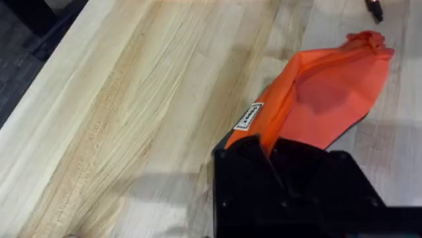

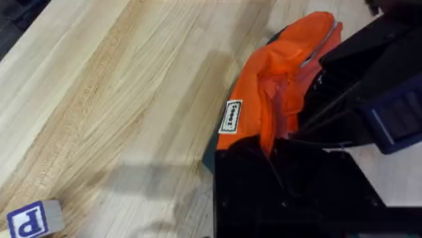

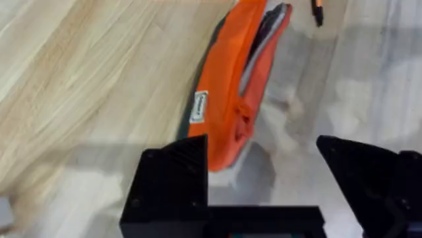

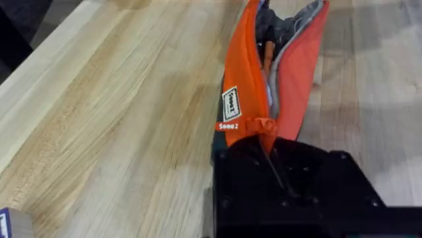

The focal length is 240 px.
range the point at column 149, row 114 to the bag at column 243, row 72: 5.3 inches
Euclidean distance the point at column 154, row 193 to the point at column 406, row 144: 11.0 inches
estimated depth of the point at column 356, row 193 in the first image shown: 4.3 inches
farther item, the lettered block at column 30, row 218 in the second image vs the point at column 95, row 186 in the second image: the point at column 95, row 186 in the second image
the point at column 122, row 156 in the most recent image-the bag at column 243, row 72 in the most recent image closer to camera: the bag at column 243, row 72 in the most recent image
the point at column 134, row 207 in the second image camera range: 9.8 inches
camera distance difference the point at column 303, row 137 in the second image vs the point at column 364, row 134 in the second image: 1.9 inches
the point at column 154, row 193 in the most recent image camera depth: 9.4 inches
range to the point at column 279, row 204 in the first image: 4.1 inches
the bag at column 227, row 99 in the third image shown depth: 9.2 inches
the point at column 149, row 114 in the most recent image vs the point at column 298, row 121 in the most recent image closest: the point at column 298, row 121 in the most recent image
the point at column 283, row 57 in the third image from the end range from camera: 8.4 inches
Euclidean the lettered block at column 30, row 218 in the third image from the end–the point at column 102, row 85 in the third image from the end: 5.9 inches
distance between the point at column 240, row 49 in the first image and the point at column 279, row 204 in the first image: 10.4 inches
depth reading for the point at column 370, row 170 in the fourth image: 9.9 inches
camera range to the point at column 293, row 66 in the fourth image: 8.3 inches
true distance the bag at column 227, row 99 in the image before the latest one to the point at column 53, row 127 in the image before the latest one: 7.7 inches
